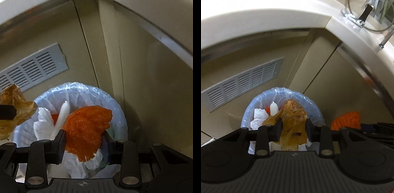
Prompt: What is the distance between the camera and pixel column 5, row 109 in cm?
Response: 17 cm

Prompt: Can you tell how far the lined bin at column 118, row 106 is from the camera in cm?
Response: 33 cm

Prompt: Relative to the camera, is pixel column 51, row 159 nearer than pixel column 54, row 49? Write 1 for yes and 0 for no.
Response: 1

